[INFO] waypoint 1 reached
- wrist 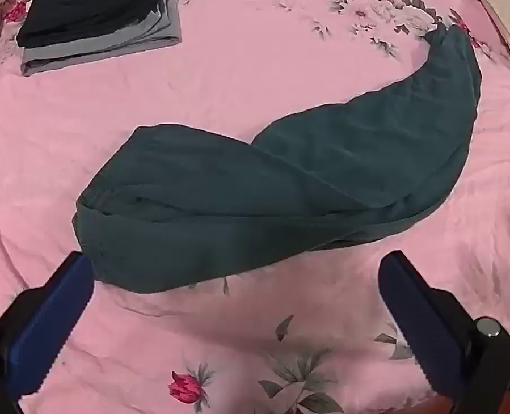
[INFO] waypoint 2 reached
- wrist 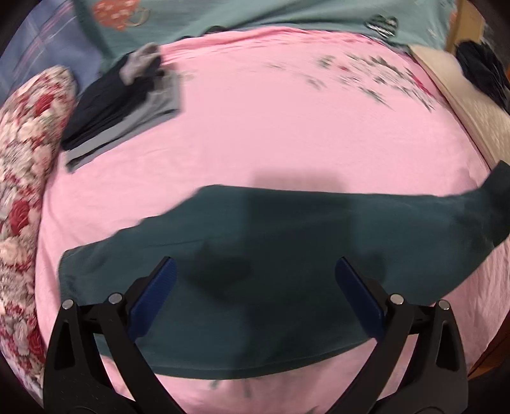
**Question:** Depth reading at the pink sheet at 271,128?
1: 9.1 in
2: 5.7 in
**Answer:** 1: 9.1 in

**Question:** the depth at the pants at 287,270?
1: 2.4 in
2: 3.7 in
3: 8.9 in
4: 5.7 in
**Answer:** 4: 5.7 in

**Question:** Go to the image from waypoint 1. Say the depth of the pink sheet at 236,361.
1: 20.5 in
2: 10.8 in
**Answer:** 2: 10.8 in

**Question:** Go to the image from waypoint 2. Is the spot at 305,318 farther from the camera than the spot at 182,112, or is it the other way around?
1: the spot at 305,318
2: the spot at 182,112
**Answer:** 2: the spot at 182,112

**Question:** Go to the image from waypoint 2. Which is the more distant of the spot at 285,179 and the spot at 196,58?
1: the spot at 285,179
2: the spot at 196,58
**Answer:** 2: the spot at 196,58

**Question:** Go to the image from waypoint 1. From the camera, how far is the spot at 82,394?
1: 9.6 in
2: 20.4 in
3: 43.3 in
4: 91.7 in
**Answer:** 1: 9.6 in

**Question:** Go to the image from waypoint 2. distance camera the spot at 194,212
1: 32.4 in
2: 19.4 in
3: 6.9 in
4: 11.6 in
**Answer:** 3: 6.9 in

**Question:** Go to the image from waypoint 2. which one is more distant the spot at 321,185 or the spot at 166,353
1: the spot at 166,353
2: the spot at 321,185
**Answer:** 2: the spot at 321,185

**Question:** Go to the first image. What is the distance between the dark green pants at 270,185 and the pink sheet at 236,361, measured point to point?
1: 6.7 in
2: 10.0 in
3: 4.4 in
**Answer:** 1: 6.7 in

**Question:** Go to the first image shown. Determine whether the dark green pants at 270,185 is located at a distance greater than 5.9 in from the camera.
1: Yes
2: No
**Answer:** 1: Yes

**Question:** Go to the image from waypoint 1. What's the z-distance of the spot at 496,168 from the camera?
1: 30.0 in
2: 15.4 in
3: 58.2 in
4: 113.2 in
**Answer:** 2: 15.4 in

